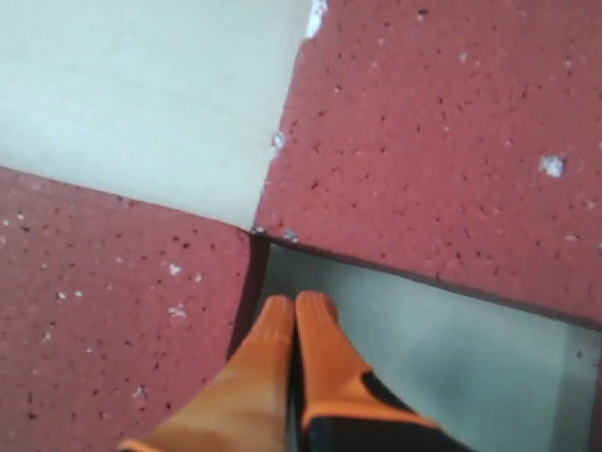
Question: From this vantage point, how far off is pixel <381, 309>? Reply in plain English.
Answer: Approximately 17.5 centimeters.

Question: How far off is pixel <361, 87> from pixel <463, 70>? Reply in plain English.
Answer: Straight line: 3.0 centimeters.

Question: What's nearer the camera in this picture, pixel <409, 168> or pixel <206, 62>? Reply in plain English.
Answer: The closer one is pixel <409, 168>.

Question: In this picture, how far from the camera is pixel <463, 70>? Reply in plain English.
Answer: Roughly 13.7 centimeters.

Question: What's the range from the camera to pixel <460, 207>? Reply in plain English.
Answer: Close to 13.1 centimeters.

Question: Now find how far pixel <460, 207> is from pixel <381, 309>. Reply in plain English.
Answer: About 6.0 centimeters, straight-line.

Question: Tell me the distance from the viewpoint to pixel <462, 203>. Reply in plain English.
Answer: It's about 13.1 centimeters away.

